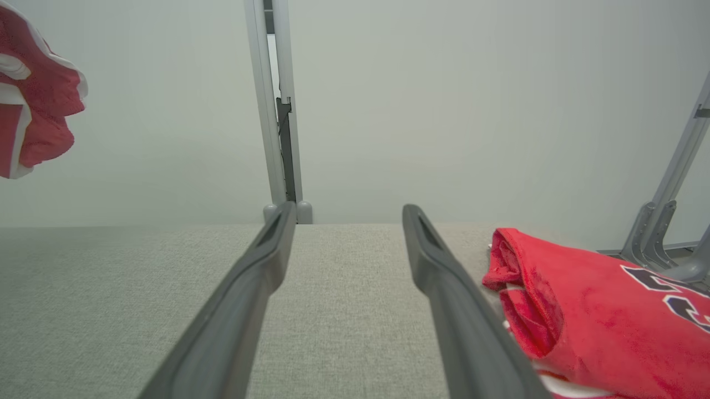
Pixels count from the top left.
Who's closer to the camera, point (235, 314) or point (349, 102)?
Closer: point (235, 314)
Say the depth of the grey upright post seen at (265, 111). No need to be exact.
That's 24 inches.
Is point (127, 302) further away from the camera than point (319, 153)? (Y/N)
N
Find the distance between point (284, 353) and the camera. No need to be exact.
The camera is 7 inches from point (284, 353).
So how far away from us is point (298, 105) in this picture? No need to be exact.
Estimated at 24 inches.
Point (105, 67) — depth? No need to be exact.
Its depth is about 22 inches.
